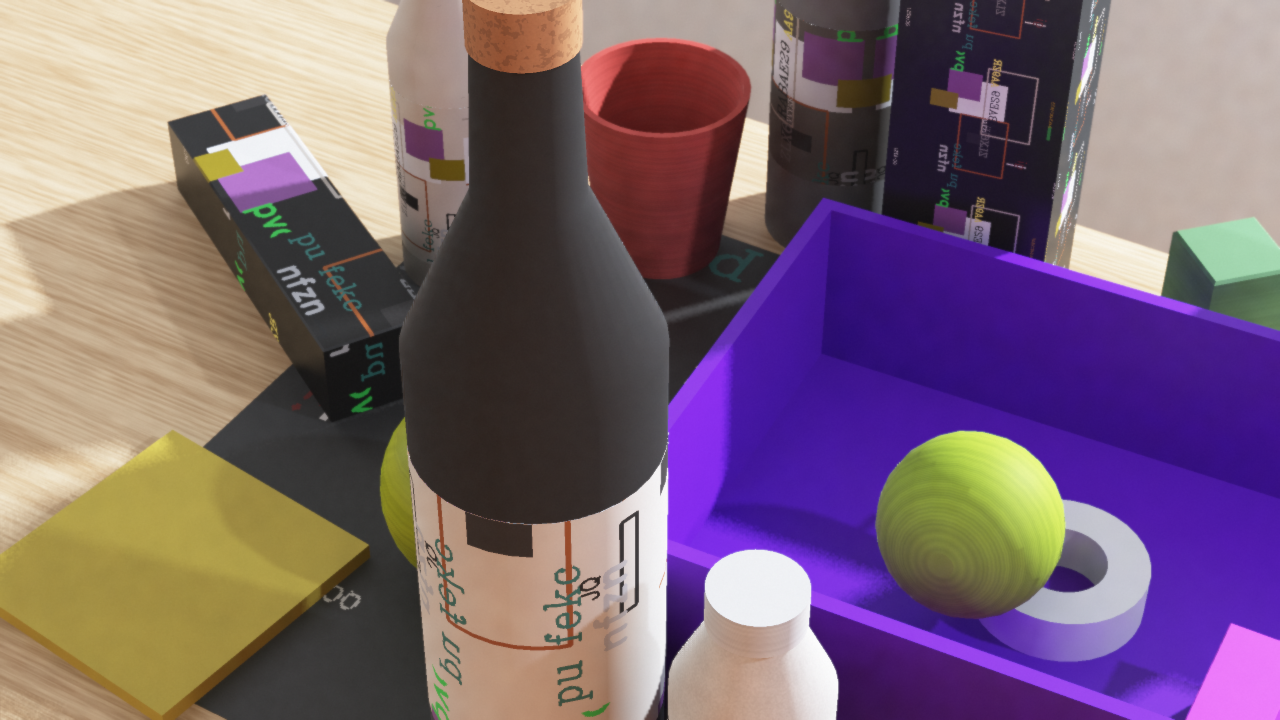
1. From the camera, how far is the box located at (x=296, y=251) (centimeters)? Number only.
91.5
2. Can you tell me which is farther away, the cup located at (x=664, y=171) or the bottle located at (x=536, y=409)?
cup
3. Is the point at (x=1095, y=133) farther from the camera than the cube located at (x=1226, y=271), or is it the other way around?
point at (x=1095, y=133)
4. Which sits closer to the camera, the point at (x=930, y=597) or the point at (x=1165, y=262), in this frame?
point at (x=930, y=597)
5. How far back from the lens is the point at (x=1189, y=240) (centimeters)? Number only.
92.3
6. What's the distance from my viewpoint to the point at (x=678, y=645) (centimeters)? Number only.
75.8
